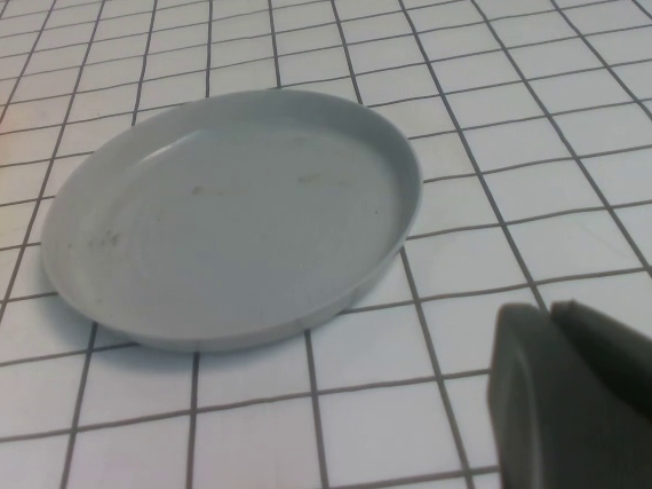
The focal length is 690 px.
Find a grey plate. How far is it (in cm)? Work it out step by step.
Pixel: (229, 215)
Opposite edges: (43, 264), (421, 180)
Apparent size = sqrt((421 - 43)**2 + (264 - 180)**2) = 387 px
Physical size ~ 18.6 cm
Depth = focal length * physical size / apparent size = 690 * 18.6 / 387 = 33.2 cm
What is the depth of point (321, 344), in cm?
29.1
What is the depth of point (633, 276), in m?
0.293
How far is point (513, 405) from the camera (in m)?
0.083
